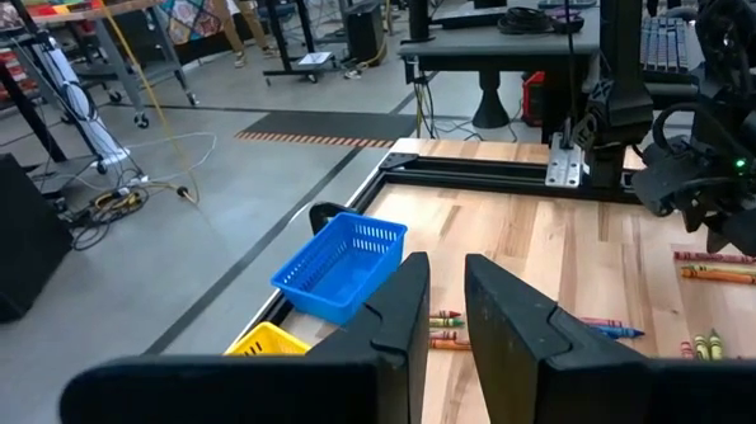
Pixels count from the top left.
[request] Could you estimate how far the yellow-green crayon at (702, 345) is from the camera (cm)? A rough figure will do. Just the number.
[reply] 41
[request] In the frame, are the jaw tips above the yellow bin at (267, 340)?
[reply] yes
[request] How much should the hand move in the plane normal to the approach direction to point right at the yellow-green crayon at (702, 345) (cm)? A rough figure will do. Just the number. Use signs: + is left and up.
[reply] -28, -22
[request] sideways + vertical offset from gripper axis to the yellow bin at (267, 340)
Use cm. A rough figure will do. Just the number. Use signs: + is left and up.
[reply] 16, -23
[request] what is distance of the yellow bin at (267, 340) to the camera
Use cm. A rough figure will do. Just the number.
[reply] 43
